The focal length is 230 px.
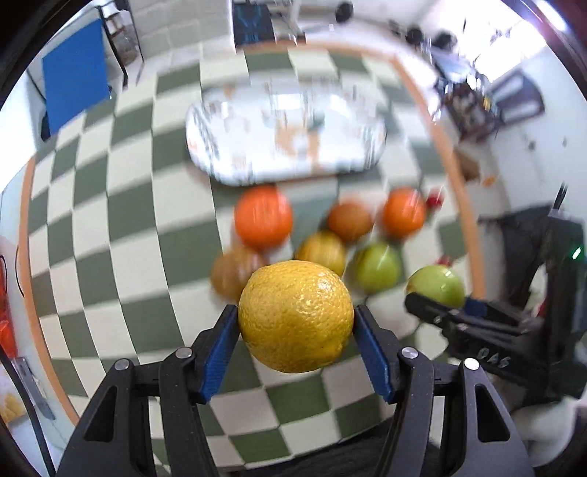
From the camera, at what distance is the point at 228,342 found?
0.323ft

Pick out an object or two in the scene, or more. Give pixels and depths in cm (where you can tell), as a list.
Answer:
- green-and-cream checkered cloth [121, 205]: 24.8 cm
- white patterned tray [286, 135]: 29.3 cm
- blue board [75, 73]

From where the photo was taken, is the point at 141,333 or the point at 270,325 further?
the point at 141,333

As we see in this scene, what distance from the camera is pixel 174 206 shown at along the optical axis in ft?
0.863

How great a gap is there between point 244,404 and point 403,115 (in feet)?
1.865

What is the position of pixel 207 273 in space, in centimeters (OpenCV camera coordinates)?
(-10.9, 3.1, 26.5)

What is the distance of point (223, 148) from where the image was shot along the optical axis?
27.1 cm

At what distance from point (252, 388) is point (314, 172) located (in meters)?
0.312

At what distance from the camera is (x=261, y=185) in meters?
0.287

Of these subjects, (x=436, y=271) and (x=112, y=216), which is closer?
(x=436, y=271)

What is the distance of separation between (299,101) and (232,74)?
0.454 feet

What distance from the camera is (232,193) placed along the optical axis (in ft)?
0.916

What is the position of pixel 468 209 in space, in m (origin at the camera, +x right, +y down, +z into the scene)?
(0.362, -0.082, 0.360)

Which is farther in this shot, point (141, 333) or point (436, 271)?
point (141, 333)

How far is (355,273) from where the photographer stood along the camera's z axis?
11.40 inches

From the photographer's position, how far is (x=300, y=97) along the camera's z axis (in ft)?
0.983

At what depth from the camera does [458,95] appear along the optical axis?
4.029 ft

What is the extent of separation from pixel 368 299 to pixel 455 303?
0.131 m
